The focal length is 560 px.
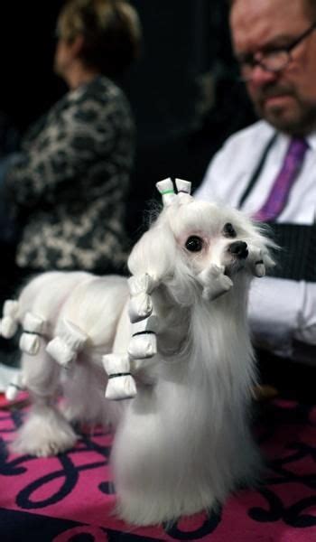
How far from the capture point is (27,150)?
155 cm

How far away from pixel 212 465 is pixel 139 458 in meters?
0.10

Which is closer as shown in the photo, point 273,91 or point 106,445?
point 106,445

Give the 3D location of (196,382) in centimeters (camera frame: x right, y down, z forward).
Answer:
(5, 14, 70)

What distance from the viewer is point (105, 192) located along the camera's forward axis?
1.49 m

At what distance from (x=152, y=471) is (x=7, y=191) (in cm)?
110

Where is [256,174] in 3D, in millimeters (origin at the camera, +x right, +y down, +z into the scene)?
(226, -220, 1279)

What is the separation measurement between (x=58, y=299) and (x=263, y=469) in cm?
40

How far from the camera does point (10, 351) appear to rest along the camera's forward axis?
1301 mm

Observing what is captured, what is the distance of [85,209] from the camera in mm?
1482

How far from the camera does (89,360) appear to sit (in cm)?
80

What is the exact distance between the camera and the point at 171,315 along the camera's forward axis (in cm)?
68

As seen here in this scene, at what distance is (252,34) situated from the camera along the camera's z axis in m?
1.19

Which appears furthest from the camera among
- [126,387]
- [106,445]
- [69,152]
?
[69,152]

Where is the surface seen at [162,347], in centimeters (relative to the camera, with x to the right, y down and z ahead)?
(1, 10, 70)

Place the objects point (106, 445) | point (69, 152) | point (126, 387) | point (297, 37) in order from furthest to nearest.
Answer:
point (69, 152) > point (297, 37) > point (106, 445) > point (126, 387)

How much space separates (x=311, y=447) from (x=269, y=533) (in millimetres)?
263

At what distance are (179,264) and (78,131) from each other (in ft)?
2.83

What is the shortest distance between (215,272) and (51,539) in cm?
37

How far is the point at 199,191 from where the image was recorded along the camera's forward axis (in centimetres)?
135

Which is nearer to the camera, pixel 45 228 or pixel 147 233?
pixel 147 233

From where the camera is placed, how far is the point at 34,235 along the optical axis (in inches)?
58.7

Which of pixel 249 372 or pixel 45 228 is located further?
pixel 45 228
